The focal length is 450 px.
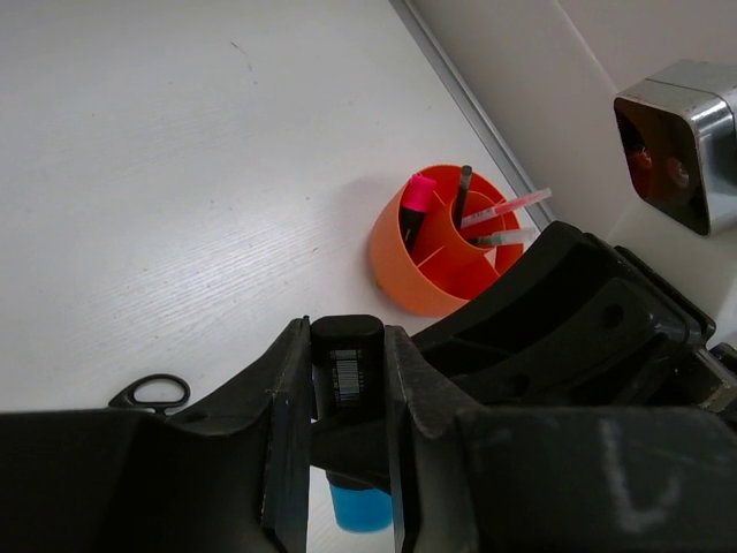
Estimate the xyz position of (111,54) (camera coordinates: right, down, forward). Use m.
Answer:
(-0.269, -0.236, 0.461)

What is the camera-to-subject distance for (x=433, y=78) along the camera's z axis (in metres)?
0.64

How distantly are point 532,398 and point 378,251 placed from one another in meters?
0.34

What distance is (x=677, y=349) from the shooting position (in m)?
0.12

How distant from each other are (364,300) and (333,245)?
6.8 centimetres

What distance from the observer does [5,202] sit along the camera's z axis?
0.38 metres

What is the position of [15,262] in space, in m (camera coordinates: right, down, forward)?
(-0.297, -0.018, 0.372)

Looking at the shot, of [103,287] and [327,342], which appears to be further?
[103,287]

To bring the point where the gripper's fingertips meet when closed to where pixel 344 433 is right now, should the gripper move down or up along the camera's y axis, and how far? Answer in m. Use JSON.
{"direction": "down", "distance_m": 0.033}

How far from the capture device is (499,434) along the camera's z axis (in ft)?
0.11

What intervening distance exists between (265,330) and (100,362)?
0.461ft

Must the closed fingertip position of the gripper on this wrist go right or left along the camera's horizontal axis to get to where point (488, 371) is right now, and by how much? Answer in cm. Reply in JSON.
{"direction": "right", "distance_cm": 4.4}

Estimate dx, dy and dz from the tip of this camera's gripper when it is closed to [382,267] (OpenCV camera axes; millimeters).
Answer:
(17, -32, 310)

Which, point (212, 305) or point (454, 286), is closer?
point (212, 305)

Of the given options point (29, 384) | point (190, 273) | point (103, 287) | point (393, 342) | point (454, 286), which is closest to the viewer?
point (393, 342)

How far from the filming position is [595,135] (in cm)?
60.2

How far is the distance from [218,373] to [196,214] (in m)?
0.16

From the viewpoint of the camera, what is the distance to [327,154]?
1.733 feet

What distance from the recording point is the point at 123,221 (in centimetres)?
41.6

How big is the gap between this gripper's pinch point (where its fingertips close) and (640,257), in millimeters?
109

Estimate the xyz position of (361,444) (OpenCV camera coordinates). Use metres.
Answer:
(-0.004, 0.053, 0.149)

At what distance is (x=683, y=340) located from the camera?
11.7 cm

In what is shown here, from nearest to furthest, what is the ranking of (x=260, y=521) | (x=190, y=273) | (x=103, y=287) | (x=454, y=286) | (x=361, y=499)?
1. (x=260, y=521)
2. (x=361, y=499)
3. (x=103, y=287)
4. (x=190, y=273)
5. (x=454, y=286)

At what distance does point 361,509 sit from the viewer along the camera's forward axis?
0.560 ft

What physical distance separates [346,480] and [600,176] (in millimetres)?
603

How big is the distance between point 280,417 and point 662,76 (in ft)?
0.50

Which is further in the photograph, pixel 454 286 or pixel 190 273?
pixel 454 286
